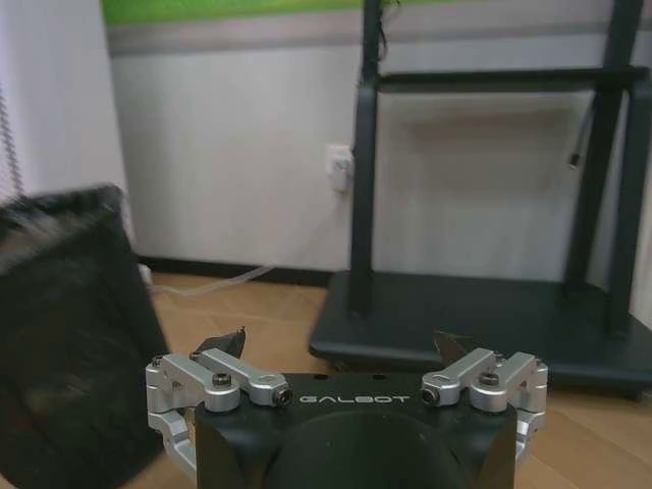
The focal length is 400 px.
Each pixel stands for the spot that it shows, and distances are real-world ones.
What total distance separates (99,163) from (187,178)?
1.126 ft

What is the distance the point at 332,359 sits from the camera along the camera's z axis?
30.76 inches

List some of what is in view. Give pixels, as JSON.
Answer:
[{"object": "bin", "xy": [61, 337]}]

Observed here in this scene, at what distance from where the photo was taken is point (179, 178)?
1269mm

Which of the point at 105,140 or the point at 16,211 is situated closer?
the point at 16,211

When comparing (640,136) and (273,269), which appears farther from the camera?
(273,269)

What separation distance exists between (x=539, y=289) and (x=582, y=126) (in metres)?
0.406

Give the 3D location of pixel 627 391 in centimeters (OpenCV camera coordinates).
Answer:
(58.9, 28.0, 75.7)

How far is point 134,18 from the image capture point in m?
1.149

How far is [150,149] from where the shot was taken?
1.261 metres

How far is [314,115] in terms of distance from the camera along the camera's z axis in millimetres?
1117

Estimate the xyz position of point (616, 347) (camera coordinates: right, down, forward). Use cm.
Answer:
(57.3, 19.6, 76.0)

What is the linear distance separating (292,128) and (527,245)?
2.401 ft

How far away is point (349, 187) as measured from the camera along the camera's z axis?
3.708 feet

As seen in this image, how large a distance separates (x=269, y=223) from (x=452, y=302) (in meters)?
0.591

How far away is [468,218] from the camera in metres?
1.109

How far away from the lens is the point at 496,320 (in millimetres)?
875

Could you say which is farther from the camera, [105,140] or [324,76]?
[324,76]
